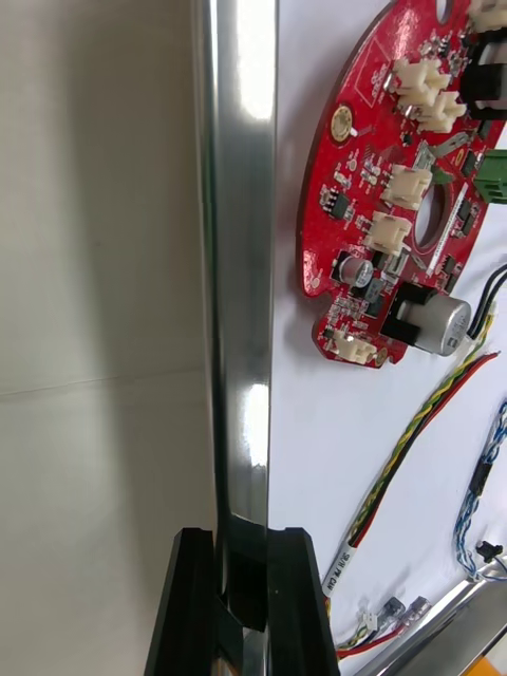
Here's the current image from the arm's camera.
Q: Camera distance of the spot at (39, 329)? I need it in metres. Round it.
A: around 0.11 m
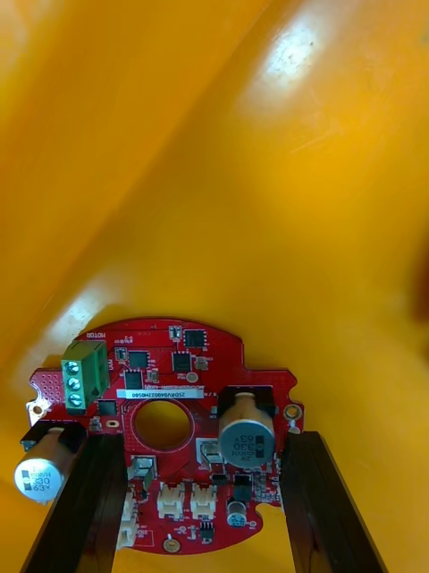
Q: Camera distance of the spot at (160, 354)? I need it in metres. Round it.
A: around 0.11 m
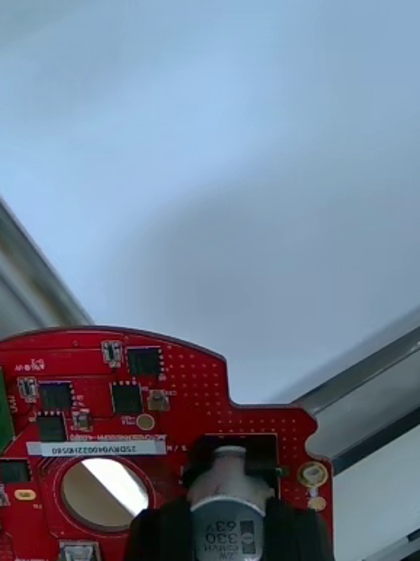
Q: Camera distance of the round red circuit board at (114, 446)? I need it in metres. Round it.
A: around 0.12 m
